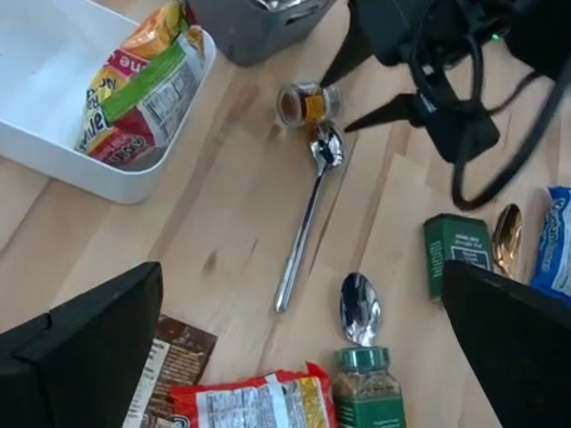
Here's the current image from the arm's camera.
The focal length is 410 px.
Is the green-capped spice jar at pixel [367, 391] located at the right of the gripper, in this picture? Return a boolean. True
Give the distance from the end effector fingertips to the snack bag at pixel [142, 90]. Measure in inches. Estimated at 7.4 in.
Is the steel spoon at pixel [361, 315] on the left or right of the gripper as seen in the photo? Looks like right.
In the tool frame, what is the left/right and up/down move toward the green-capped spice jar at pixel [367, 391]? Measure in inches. It's 2.5 in to the right and 6.9 in down.
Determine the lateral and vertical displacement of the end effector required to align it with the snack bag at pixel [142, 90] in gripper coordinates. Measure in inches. To line the gripper up with the snack bag at pixel [142, 90] in its own frame, it should move 3.4 in to the left and 1.5 in up.
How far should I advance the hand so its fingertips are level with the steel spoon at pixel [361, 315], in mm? 195 mm ahead.
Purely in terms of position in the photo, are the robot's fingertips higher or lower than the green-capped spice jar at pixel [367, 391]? In the photo, the robot's fingertips appear higher than the green-capped spice jar at pixel [367, 391].
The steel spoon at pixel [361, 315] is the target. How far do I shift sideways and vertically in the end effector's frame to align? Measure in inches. The sideways and vertical offset from the gripper's axis to the steel spoon at pixel [361, 315] is 2.7 in to the right and 5.9 in down.
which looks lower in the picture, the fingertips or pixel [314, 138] In the picture, the fingertips appear lower than pixel [314, 138].
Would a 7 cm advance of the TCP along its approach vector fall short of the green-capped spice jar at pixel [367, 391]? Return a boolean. True
